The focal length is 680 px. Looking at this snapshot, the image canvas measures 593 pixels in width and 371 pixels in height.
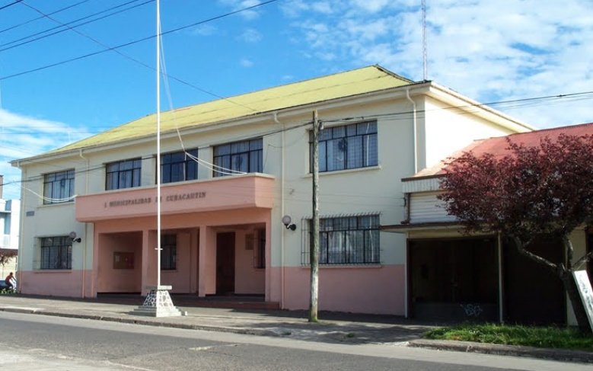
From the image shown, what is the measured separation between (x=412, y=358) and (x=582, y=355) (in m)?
3.06

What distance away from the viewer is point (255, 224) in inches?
1043

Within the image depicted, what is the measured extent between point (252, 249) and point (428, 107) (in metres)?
11.0

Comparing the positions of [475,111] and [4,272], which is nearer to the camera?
[475,111]

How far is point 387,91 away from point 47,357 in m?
12.9

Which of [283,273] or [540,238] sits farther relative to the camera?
[283,273]

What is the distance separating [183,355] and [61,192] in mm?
22963

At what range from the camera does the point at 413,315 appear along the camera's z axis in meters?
20.0

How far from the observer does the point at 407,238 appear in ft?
65.4

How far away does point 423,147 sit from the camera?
20.6 m

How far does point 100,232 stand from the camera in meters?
30.8

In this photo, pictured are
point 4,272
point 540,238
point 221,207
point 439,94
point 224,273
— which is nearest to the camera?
point 540,238

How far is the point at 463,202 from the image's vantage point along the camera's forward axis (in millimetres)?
14391

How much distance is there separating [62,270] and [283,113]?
1524 cm

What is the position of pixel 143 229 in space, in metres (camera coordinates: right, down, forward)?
(-6.54, 1.89, 28.92)

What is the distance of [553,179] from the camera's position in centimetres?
1366

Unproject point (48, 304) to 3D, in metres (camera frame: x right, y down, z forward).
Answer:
(-9.92, 4.75, 27.06)

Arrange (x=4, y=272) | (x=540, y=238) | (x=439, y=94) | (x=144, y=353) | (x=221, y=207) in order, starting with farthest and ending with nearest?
(x=4, y=272) → (x=221, y=207) → (x=439, y=94) → (x=540, y=238) → (x=144, y=353)

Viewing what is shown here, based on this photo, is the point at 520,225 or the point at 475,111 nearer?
the point at 520,225

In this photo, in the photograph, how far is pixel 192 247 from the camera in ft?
101

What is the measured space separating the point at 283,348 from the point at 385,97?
1027 centimetres

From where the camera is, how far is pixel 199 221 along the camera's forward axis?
2683 centimetres

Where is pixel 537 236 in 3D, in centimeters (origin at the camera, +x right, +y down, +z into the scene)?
(565, 119, 1584)
